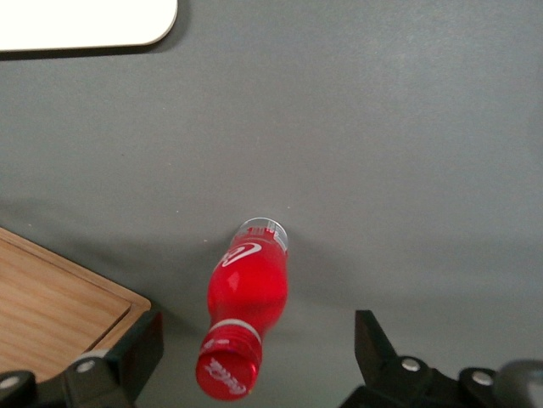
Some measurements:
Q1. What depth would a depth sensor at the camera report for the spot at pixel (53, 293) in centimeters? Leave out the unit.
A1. 26.1

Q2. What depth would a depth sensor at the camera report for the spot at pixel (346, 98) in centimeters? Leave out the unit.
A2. 29.5

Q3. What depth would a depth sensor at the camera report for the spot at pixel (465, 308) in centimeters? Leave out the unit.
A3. 33.1

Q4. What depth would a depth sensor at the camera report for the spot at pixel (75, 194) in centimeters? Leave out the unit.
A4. 31.3

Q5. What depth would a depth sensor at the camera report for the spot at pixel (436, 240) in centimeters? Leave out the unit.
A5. 31.8

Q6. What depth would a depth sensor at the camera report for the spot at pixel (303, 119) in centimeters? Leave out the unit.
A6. 29.9

